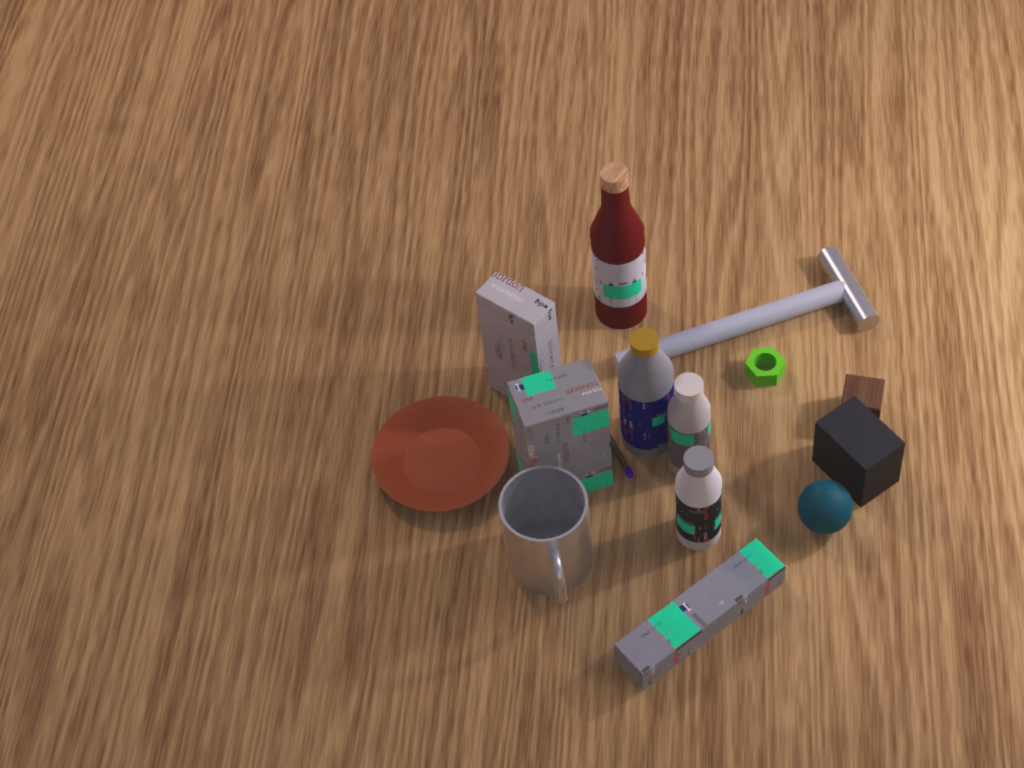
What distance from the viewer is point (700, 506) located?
5.933 feet

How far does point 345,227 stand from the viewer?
86.06 inches

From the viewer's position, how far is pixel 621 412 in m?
1.914

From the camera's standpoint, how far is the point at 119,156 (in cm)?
229.0

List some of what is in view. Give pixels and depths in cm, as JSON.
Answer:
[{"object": "box", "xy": [516, 331], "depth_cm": 189.3}]

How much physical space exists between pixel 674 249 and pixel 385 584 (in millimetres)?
547

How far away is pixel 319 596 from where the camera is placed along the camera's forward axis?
1.881 meters

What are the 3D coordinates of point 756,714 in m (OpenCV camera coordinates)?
(0.240, 0.325, 1.761)

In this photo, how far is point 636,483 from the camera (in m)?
1.932

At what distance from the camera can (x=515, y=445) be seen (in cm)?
197.4

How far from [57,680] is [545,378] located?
0.591 meters

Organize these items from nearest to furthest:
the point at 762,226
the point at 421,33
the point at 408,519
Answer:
the point at 408,519
the point at 762,226
the point at 421,33

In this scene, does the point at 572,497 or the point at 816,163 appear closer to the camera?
the point at 572,497

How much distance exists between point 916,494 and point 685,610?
0.293 m

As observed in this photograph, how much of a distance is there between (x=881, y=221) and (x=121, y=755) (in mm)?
1054

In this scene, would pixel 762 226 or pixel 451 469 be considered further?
pixel 762 226

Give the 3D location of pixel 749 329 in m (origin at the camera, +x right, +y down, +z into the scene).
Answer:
(0.268, -0.062, 2.025)

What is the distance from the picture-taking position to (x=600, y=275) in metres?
1.993
